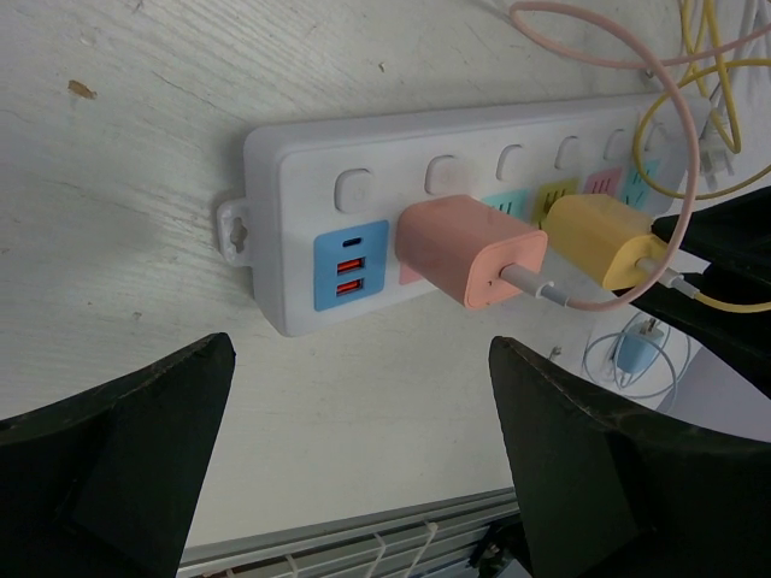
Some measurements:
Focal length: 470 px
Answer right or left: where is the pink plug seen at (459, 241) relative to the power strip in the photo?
right
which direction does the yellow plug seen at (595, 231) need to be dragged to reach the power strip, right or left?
left
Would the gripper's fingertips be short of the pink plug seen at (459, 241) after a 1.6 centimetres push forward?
Yep.
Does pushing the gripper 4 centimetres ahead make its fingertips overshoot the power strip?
Nope.
